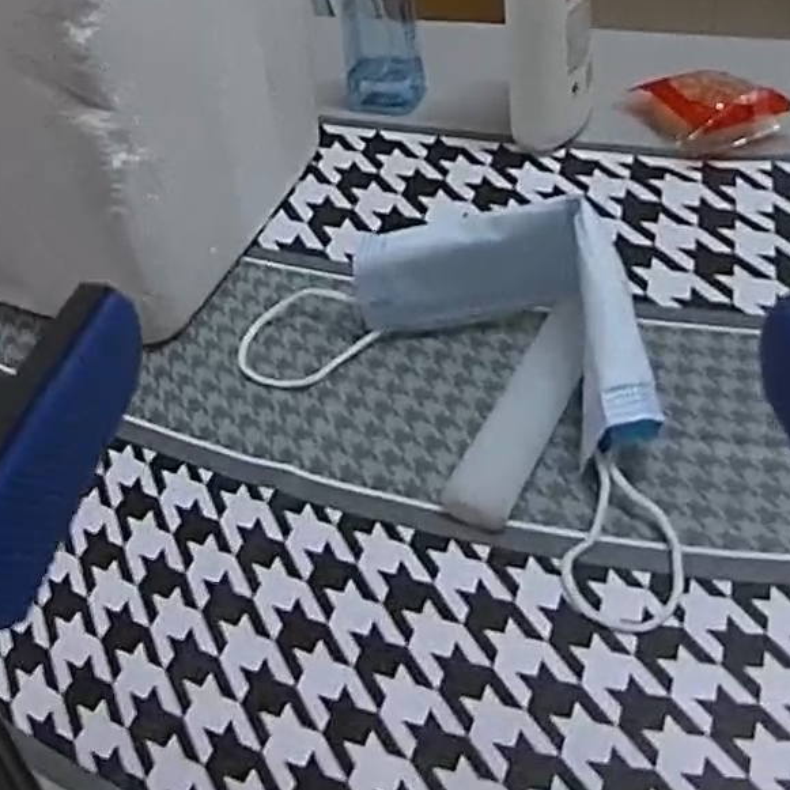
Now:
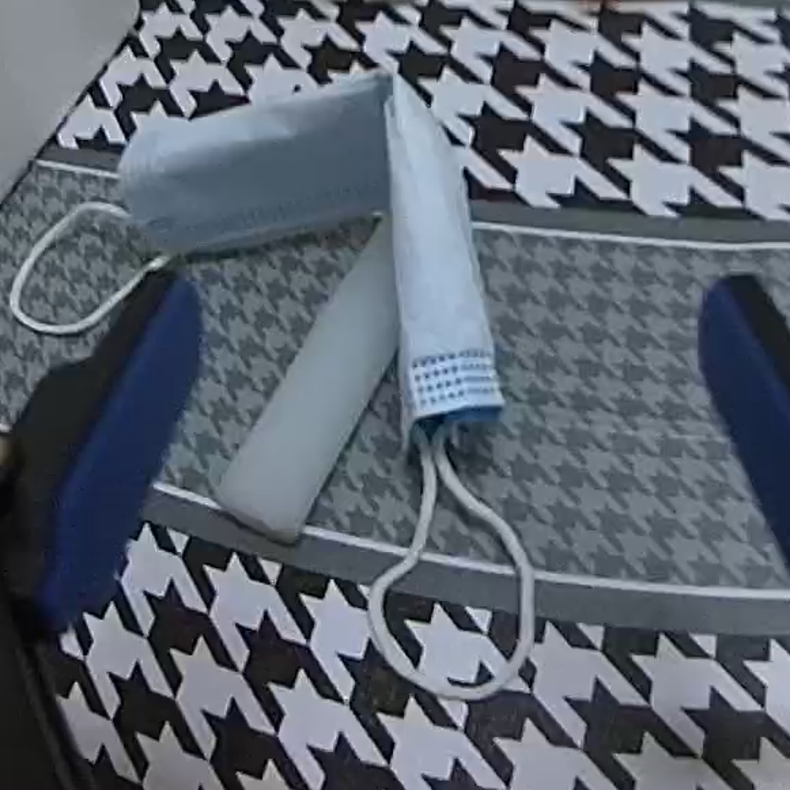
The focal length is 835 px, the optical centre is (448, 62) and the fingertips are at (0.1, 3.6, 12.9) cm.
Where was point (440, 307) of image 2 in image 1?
[622, 351]
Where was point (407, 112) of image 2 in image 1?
[591, 225]
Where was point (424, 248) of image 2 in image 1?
[609, 313]
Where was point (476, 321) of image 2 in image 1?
[644, 365]
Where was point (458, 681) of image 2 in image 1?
[629, 620]
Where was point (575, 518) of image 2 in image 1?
[707, 511]
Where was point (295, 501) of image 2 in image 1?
[499, 502]
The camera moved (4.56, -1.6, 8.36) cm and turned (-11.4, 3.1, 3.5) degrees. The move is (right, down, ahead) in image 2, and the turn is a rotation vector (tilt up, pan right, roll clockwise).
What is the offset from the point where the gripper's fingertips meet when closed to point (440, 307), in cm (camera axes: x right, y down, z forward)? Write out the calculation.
Match in image 1: (622, 351)
Lens distortion: too large to triangulate
Estimated depth ≈ 17.6 cm
Right of the camera = (x - centre x) × depth / focal length = (440 - 448) × 17.6 / 835 = -0.2 cm
Down from the camera = (y - centre y) × depth / focal length = (307 - 62) × 17.6 / 835 = 5.2 cm
From the fingertips = (right, down, depth) - fingertips = (-0.2, 5.2, 17.6) - (0.1, 3.6, 12.9) = (-0.3, 1.6, 4.7) cm
Between the fingers? no
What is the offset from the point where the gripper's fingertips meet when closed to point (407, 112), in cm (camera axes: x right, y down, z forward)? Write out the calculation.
Match in image 1: (591, 225)
Lens distortion: small
With the camera's turn undone = (591, 225) rotated by (11.4, -3.1, -3.5) degrees = (547, 49)
Disparity in x = 547 - 407 = 140 px
Pixels from centre = 547 - 448 = 99 px
Depth = (focal length × move right - pixels from centre × move ahead) / disparity = (835 × 4.56 - 99 × 8.36) / 140 = (3807.6 - 827.64) / 140 = 2979.96 / 140 = 21.3 cm
Right of the camera = (x - centre x) × depth / focal length = (407 - 448) × 21.3 / 835 = -1.0 cm
Down from the camera = (y - centre y) × depth / focal length = (112 - 62) × 21.3 / 835 = 1.3 cm
From the fingertips = (right, down, depth) - fingertips = (-1.0, 1.3, 21.3) - (0.1, 3.6, 12.9) = (-1.1, -2.3, 8.4) cm
Between the fingers? no
